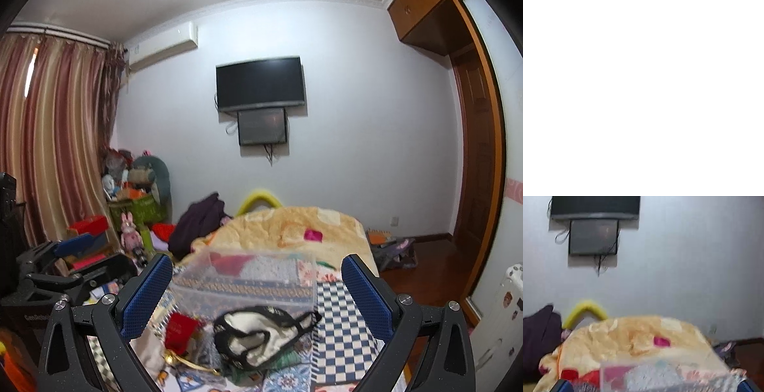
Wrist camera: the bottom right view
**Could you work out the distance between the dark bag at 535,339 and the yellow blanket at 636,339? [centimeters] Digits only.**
49.5

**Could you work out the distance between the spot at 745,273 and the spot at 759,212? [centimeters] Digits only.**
80.1

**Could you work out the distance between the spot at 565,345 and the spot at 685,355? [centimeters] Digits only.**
55.4

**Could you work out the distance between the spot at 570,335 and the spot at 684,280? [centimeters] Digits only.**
121.3

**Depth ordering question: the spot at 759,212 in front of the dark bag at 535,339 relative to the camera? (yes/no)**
no

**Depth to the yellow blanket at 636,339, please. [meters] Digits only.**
0.888

